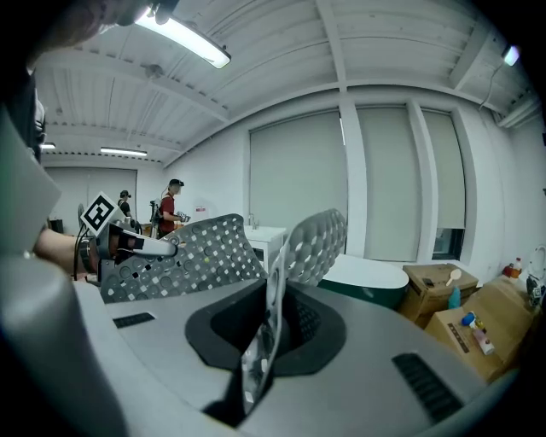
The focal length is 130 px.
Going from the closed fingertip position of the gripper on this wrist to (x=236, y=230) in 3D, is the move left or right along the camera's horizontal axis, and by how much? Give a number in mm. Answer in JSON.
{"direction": "left", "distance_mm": 90}

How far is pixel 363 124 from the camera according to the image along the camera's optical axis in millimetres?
1326

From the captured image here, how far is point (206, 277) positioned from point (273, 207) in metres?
1.841

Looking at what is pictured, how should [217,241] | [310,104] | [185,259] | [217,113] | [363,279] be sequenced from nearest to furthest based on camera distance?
[185,259] → [217,241] → [363,279] → [310,104] → [217,113]

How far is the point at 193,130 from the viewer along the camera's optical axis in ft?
7.569

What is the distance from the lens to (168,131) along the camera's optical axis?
2.135 metres

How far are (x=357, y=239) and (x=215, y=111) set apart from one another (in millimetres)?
2845

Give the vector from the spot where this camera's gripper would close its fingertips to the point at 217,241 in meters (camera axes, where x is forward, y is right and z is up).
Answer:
(0.170, -0.121, -0.003)

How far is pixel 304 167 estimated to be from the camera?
177.5 centimetres

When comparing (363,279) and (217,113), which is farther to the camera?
(217,113)

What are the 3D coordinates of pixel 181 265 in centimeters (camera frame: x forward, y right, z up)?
(21.3, -18.1, -9.4)

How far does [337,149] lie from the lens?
5.067 ft

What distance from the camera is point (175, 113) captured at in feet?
5.481

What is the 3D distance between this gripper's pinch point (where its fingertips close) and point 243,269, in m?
0.214

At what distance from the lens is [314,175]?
1723 mm

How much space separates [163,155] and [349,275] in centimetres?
548.0

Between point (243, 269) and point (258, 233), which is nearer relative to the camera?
point (243, 269)

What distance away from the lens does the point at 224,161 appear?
230.5 cm

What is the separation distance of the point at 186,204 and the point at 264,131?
2.674 m

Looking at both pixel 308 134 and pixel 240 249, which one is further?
pixel 308 134

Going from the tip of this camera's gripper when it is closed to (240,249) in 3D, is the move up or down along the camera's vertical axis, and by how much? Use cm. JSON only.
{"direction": "down", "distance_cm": 2.7}

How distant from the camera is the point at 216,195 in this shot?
245.6 cm

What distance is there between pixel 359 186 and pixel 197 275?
1.678 metres

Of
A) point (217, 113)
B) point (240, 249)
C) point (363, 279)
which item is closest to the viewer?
point (240, 249)

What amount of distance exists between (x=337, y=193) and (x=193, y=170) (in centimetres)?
326.8

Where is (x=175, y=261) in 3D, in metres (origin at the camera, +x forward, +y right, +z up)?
(0.207, -0.190, -0.086)

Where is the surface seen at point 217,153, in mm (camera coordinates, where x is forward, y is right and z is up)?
(2396, -1154, 1330)
